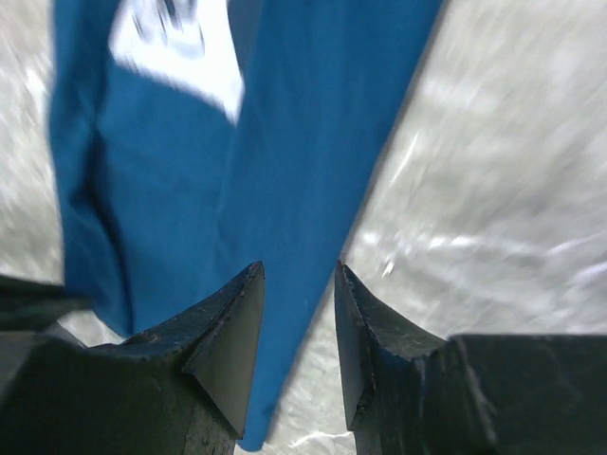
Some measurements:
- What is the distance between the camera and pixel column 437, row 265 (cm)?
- Its depth is about 19 cm.
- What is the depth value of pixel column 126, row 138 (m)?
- That's 0.27 m.
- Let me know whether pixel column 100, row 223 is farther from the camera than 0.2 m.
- yes
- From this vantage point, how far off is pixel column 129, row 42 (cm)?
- I'd estimate 24 cm.
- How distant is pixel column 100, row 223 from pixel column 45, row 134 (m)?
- Around 0.09 m, point to point.
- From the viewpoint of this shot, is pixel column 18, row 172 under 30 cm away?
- no
